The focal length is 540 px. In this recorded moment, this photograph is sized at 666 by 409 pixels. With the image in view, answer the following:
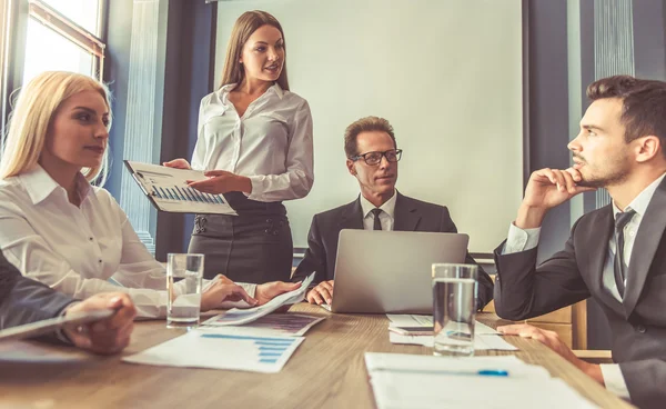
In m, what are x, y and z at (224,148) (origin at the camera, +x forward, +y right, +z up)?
(2.10, -0.42, 0.22)

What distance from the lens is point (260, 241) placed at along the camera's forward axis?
1979 millimetres

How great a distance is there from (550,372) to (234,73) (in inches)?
67.4

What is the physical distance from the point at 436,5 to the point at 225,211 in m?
2.06

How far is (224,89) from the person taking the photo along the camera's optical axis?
2088 millimetres

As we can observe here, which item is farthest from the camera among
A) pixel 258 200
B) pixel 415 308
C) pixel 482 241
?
pixel 482 241

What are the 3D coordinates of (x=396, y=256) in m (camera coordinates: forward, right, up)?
(1.28, 0.15, -0.12)

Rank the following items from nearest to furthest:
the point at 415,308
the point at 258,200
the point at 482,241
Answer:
the point at 415,308, the point at 258,200, the point at 482,241

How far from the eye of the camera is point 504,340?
0.99 metres

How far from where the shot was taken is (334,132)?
10.3 feet

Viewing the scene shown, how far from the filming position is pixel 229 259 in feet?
6.52

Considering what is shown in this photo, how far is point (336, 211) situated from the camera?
7.09 feet

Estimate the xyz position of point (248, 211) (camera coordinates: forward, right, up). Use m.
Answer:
(2.00, -0.31, -0.03)

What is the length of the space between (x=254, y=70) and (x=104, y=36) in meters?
1.53

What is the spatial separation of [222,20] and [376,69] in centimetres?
99

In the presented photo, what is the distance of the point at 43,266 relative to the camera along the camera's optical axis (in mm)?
1078

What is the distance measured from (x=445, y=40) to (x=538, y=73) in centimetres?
54

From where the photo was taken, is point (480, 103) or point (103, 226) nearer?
point (103, 226)

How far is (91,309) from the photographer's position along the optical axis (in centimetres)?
76

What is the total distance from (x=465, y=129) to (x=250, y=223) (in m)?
1.53

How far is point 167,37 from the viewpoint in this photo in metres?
3.11

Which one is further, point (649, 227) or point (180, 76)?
point (180, 76)

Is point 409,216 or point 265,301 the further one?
point 409,216
